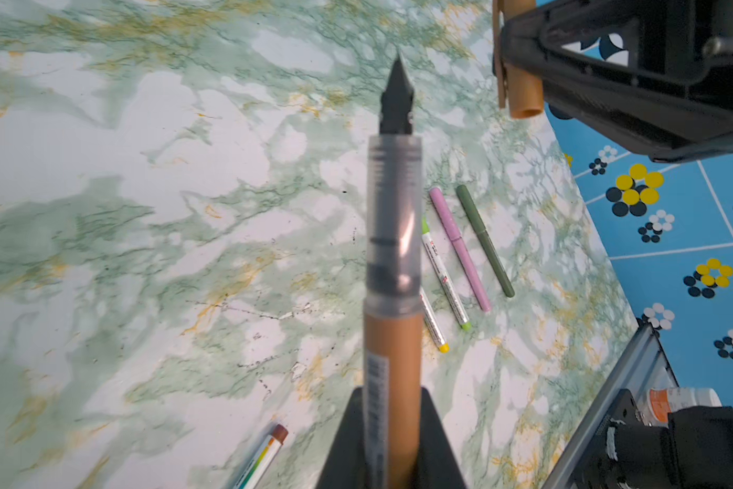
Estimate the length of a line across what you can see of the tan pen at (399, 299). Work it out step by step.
Real size ≈ 1.0 cm
Opposite edges: (365, 299), (420, 299)
Apparent size = 420 − 365 = 55 px
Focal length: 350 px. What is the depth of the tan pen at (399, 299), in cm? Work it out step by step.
Depth = focal length × real size / apparent size = 350 × 1.0 / 55 = 6.4 cm
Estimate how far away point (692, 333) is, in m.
0.63
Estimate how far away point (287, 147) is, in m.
0.30
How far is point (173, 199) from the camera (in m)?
0.23
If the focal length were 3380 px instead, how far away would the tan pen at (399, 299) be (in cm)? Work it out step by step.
Depth = focal length × real size / apparent size = 3380 × 1.0 / 55 = 61.5 cm
